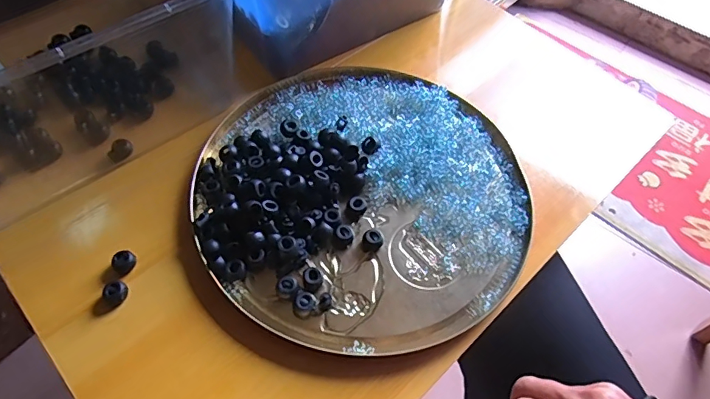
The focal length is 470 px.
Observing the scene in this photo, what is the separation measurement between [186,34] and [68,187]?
21.5 centimetres

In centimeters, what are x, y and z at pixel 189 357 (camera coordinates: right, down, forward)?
(-12.3, 11.7, 35.0)

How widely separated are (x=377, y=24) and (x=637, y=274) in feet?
2.689

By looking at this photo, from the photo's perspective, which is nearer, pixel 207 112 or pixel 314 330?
pixel 314 330

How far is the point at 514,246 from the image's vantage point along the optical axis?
406mm

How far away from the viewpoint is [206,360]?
350mm

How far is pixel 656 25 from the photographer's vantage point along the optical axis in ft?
4.412

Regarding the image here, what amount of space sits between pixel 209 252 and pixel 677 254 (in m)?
1.032

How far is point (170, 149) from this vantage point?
44.2 cm

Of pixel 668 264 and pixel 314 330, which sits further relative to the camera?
pixel 668 264

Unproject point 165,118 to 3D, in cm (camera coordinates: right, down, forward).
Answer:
(-18.5, -7.9, 46.1)

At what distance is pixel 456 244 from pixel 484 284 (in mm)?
41

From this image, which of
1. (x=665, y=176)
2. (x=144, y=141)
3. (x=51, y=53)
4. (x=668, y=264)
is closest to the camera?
(x=144, y=141)

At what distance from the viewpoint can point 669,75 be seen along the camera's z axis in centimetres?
131.8

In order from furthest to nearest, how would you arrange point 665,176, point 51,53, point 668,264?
point 665,176
point 668,264
point 51,53

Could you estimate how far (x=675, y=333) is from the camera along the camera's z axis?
0.934m

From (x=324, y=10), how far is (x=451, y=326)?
0.319 m

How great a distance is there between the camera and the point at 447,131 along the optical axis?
459 millimetres

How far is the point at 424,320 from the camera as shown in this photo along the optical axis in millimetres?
372

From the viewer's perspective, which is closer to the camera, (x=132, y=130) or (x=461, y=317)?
(x=461, y=317)

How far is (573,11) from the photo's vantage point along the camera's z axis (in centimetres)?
144.8

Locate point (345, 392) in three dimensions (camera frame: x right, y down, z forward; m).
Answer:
(-0.007, 0.142, 0.346)

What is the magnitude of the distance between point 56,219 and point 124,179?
62 millimetres
